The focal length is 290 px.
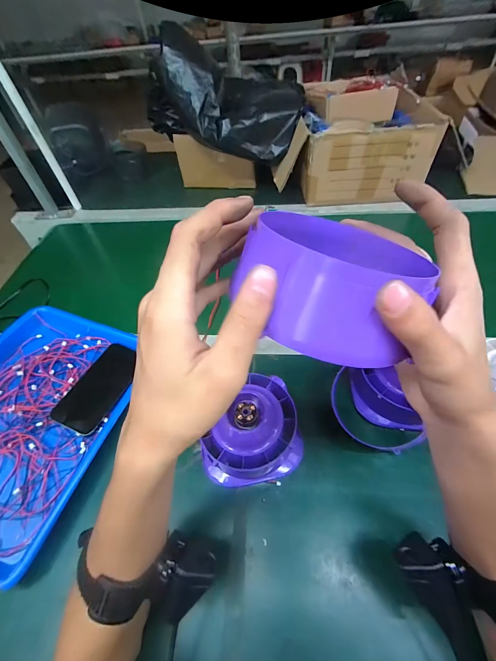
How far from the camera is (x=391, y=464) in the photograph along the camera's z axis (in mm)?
365

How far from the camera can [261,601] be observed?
0.996 ft

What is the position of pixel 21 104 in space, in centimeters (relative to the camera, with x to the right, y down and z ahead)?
(-50.6, -50.5, 64.2)

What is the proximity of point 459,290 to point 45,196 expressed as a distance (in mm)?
976

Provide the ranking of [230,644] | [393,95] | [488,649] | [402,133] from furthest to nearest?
1. [393,95]
2. [402,133]
3. [230,644]
4. [488,649]

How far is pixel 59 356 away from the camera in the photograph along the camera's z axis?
0.47 metres

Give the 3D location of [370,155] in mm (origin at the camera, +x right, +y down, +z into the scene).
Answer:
(279, -397, 652)

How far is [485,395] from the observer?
167 mm

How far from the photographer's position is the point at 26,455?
0.38 metres

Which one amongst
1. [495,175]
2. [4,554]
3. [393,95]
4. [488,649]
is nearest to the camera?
[488,649]

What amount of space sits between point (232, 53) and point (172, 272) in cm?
237.6

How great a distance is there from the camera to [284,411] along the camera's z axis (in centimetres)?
39.1

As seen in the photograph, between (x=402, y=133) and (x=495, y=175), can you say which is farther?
(x=495, y=175)

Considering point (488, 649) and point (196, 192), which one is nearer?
point (488, 649)

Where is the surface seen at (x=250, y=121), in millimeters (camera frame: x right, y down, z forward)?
(6, -467, 641)

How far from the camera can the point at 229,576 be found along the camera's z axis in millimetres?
319

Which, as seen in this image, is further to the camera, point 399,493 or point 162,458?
point 399,493

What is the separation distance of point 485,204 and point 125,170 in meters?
1.06

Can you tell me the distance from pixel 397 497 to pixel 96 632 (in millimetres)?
325

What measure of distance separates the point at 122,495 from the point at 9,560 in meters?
0.29

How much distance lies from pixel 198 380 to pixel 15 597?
403mm

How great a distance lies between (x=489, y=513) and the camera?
7.44 inches

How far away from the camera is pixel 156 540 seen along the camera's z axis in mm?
216
